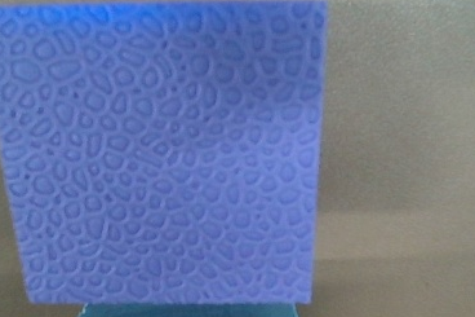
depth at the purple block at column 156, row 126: 9 cm
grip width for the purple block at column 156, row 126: 6 cm
